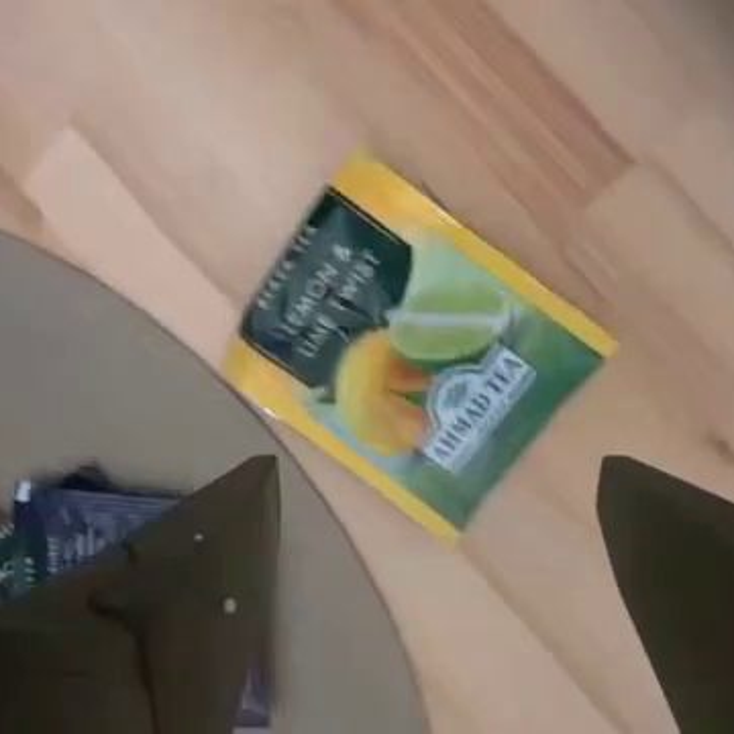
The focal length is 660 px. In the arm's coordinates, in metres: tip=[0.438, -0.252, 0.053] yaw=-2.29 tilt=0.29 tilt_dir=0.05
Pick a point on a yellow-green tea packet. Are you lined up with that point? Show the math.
Yellow-green tea packet: at (421, 382)
Going straight down, the gripper lands at: (471, 416)
Gap right in the picture ~ -0.012 m
Gap up in the picture ~ 0.008 m
Picture right, in the arm's axes = (cos(yaw), sin(yaw)) = (cos(-2.29), sin(-2.29)) = (-0.659, -0.752)
Picture up, in the arm's axes = (-sin(yaw), cos(yaw)) = (0.752, -0.659)
Move = gap right * picture right + gap up * picture up = -0.012 * (-0.659, -0.752) + 0.008 * (0.752, -0.659) = (0.014, 0.004) m
Target = tip + move = (0.438, -0.252) + (0.014, 0.004) = (0.452, -0.248) m
Length of the move = sqrt(0.014**2 + 0.004**2) = 0.015 m
Lined up (within 0.02 m)? 0.015 < 0.02, so yes
